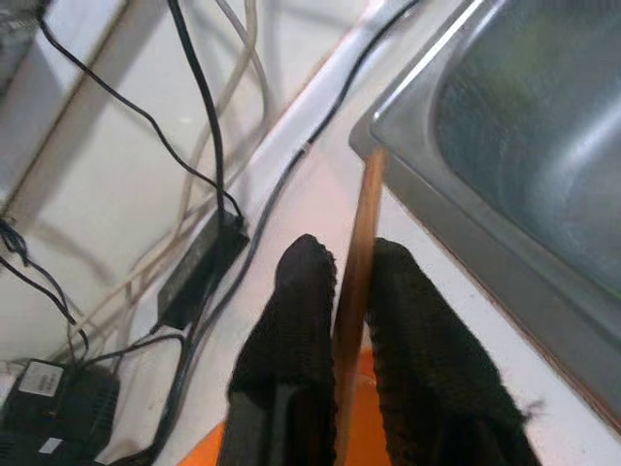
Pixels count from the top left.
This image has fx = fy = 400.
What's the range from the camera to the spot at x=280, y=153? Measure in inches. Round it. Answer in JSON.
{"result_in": 16}
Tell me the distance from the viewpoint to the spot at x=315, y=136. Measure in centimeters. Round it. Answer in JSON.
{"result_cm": 39}
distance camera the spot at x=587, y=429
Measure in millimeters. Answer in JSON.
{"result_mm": 135}
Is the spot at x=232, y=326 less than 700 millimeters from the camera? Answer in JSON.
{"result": true}
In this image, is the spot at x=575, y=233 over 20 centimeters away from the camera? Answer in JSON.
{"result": true}
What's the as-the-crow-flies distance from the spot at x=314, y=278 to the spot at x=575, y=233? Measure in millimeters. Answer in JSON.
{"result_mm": 324}
